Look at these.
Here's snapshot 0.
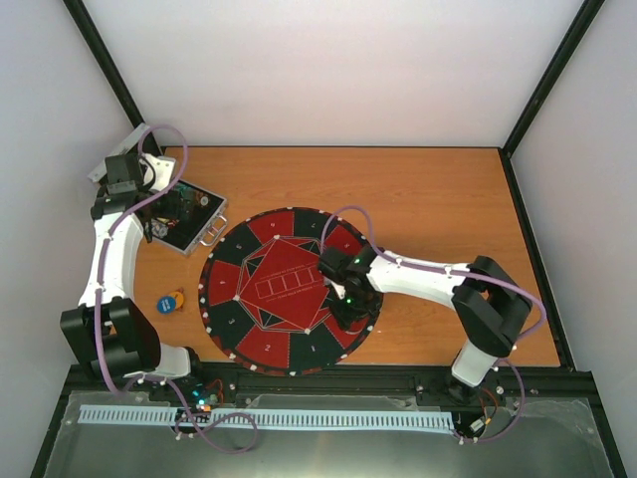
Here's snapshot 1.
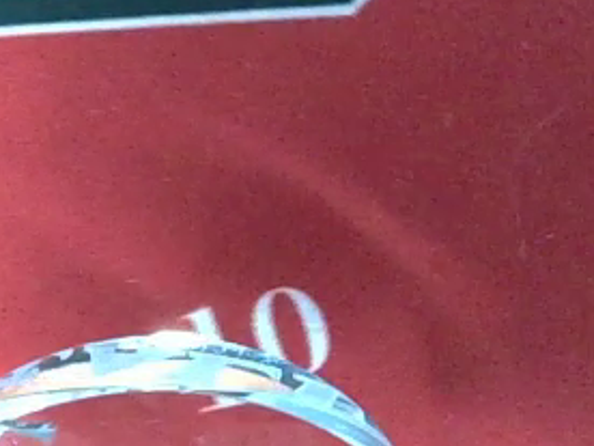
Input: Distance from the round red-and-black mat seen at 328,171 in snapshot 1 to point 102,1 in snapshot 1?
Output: 3.4 cm
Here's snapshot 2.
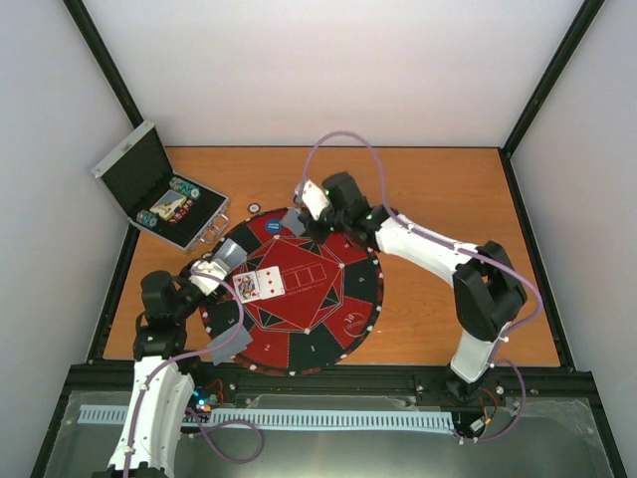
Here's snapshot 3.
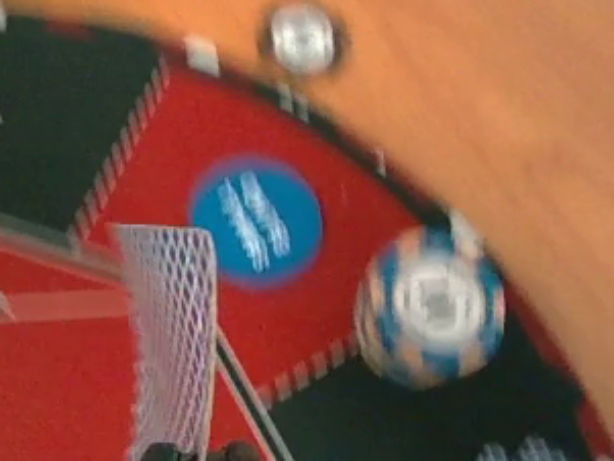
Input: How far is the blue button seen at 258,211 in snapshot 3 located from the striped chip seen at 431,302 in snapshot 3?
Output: 8.1 cm
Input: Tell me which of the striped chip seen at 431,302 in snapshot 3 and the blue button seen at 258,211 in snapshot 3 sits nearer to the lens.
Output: the striped chip
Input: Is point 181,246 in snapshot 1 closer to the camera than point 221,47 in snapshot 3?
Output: yes
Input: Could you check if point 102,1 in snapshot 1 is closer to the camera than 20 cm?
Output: yes
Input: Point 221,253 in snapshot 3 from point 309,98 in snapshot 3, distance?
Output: 8.0 cm
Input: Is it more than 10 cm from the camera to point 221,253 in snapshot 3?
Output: yes
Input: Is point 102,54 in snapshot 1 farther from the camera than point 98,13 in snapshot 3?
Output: no
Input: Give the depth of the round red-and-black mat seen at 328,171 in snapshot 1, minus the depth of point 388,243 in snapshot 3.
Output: -19.9 cm
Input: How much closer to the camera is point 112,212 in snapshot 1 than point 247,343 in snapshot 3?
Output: 17.2 cm
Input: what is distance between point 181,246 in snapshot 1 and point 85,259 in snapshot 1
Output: 1.3 cm
